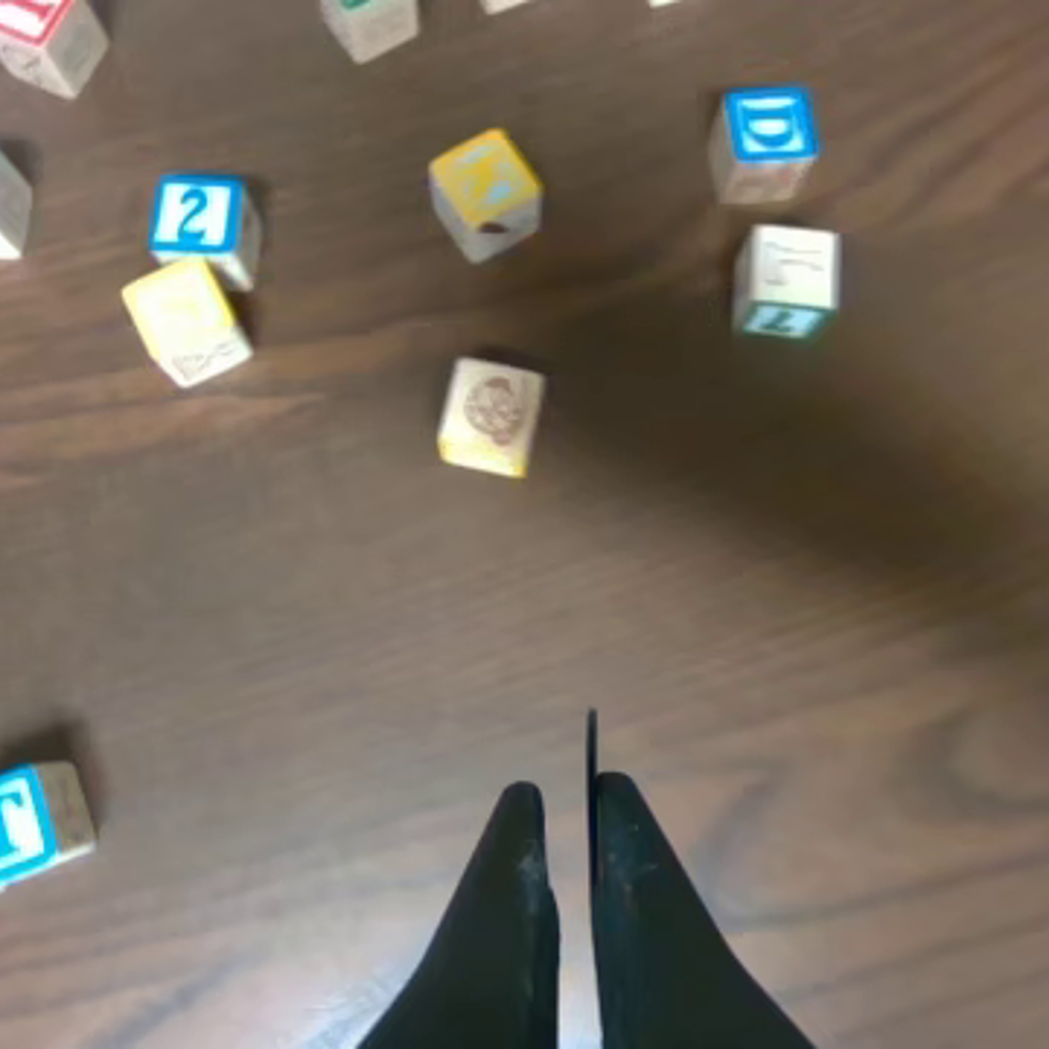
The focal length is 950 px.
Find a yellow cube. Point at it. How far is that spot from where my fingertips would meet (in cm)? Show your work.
Where the fingertips would meet: at (545, 868), depth ≈ 9.5 cm
Yellow cube: at (196, 345), depth ≈ 32.2 cm
Forward = object depth - fingertip depth = 32.2 - 9.5 = 22.7 cm
Right of the fingertips ≈ -12.0 cm
Down from the fingertips ≈ -9.5 cm
Total distance = sqrt(forward^2 + right^2 + down^2) = sqrt(22.7^2 + (-12.0)^2 + (-9.5)^2) = 27.4 cm
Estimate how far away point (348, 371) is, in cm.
35.5
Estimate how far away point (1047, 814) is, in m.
0.336
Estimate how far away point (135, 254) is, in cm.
35.9
